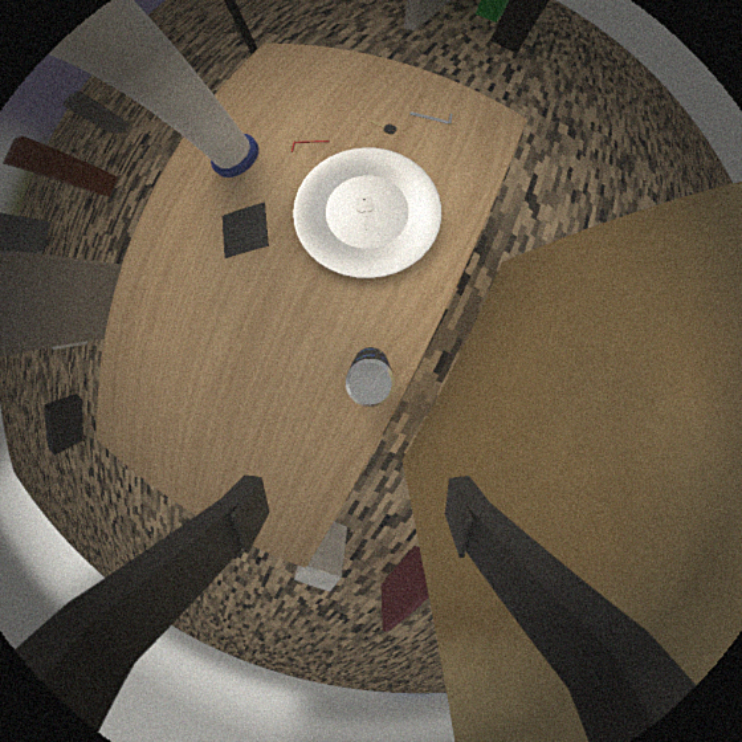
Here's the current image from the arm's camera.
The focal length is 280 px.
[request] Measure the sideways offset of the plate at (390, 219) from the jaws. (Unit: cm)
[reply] right by 3.0 centimetres
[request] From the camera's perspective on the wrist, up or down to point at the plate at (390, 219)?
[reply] up
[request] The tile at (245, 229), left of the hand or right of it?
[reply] left
